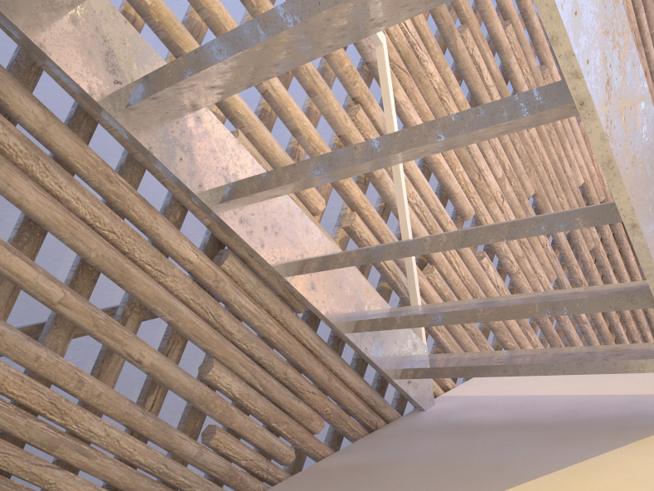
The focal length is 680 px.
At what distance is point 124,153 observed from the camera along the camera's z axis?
3.46 feet

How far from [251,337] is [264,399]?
0.31 feet

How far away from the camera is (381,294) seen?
4.72ft

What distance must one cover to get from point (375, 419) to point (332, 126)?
1.62ft

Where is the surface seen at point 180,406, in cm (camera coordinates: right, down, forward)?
(-63, 64, 289)

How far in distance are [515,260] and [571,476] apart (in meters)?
0.95

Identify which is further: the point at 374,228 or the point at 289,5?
the point at 374,228

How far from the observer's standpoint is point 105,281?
2.78 metres

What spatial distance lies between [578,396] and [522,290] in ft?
1.93

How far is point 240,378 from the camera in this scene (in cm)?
106

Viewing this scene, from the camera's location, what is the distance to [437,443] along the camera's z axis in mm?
1103

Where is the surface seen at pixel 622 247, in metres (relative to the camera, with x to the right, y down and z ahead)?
(0.97, 0.01, 2.40)

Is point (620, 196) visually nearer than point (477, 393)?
Yes

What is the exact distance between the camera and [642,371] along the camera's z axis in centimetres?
99

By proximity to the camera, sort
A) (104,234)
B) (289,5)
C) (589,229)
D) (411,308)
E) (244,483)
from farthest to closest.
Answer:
1. (589,229)
2. (411,308)
3. (244,483)
4. (104,234)
5. (289,5)

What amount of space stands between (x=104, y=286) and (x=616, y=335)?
1.87 meters

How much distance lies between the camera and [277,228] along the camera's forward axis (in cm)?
110

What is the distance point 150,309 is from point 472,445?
0.52 meters

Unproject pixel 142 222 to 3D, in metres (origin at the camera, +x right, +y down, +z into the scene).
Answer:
(-0.24, -0.02, 0.97)

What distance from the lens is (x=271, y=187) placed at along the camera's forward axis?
3.09ft

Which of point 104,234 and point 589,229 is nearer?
point 104,234

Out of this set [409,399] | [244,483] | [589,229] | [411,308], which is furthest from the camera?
[589,229]

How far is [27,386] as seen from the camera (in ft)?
2.60
